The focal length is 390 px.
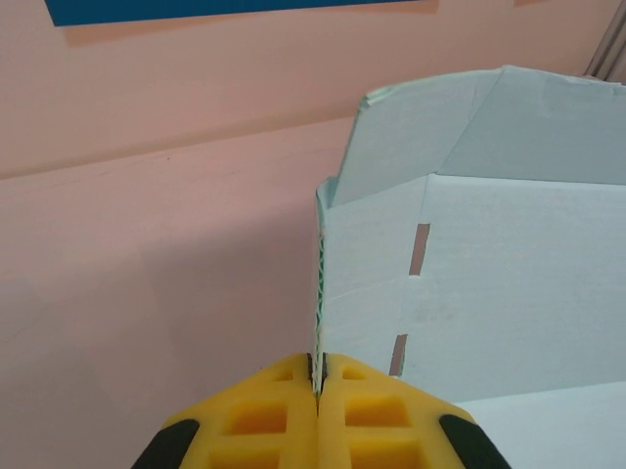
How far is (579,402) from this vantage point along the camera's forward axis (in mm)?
190

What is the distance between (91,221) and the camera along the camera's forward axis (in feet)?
1.08

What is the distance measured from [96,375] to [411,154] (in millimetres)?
228

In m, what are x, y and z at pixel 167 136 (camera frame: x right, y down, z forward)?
(-0.159, -0.107, 0.418)

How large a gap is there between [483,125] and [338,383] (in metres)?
0.08

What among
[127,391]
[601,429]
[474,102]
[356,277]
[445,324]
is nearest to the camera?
[474,102]

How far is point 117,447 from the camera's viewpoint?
0.661ft

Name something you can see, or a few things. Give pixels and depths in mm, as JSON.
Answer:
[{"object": "paper box", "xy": [518, 275], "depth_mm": 148}]

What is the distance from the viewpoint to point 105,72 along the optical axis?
1.160ft

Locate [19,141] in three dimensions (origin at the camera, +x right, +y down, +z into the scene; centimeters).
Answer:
(-27.7, -8.7, 35.8)

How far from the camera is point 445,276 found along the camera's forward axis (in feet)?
0.46

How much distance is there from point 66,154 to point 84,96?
0.07 m

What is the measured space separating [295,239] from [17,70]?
10.96 inches

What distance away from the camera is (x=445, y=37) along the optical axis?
0.50m

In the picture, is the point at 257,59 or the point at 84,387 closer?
the point at 84,387

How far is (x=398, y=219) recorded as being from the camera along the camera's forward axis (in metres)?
0.12

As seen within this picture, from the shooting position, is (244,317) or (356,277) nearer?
(356,277)

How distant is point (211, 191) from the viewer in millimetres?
368
